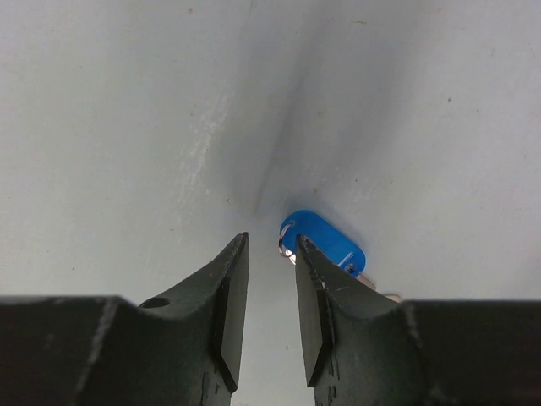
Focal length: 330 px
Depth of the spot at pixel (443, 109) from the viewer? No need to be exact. roughly 0.15 meters
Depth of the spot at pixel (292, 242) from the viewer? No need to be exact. roughly 0.16 meters
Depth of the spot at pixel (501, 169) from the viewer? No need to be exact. roughly 0.16 meters
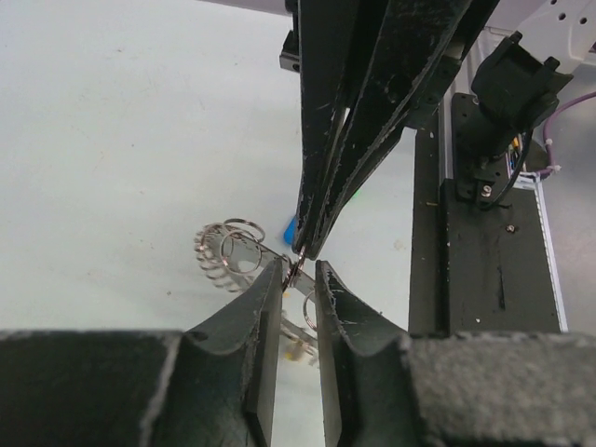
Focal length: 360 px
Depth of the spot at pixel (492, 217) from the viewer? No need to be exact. roughly 0.45 meters
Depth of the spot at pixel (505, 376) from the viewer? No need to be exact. roughly 0.03 meters
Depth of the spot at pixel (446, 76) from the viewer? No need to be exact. roughly 0.15 meters
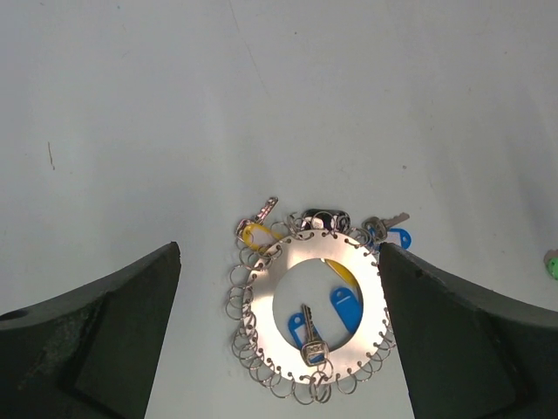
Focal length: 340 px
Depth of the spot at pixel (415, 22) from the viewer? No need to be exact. roughly 0.39 meters
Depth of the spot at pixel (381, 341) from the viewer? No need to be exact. roughly 0.32 meters
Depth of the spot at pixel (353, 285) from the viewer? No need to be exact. roughly 0.32 meters
